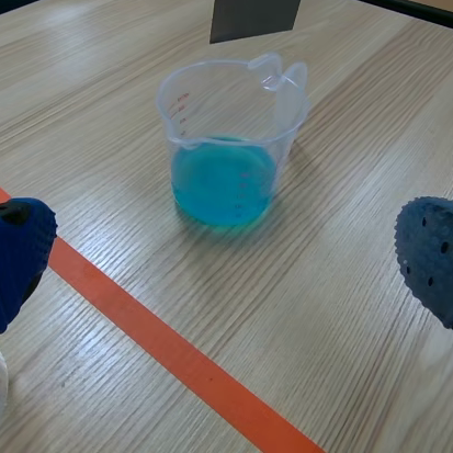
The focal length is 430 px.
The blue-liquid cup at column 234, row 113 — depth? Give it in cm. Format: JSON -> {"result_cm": 32.6}
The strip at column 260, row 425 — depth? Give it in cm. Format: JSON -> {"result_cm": 22.2}
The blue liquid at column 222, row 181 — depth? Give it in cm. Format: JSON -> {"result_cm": 28.1}
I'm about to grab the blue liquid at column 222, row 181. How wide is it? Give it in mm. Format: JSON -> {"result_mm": 68}
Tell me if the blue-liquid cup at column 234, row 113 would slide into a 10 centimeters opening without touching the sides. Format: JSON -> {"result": true}
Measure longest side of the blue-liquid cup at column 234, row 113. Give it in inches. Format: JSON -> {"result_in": 4.4}
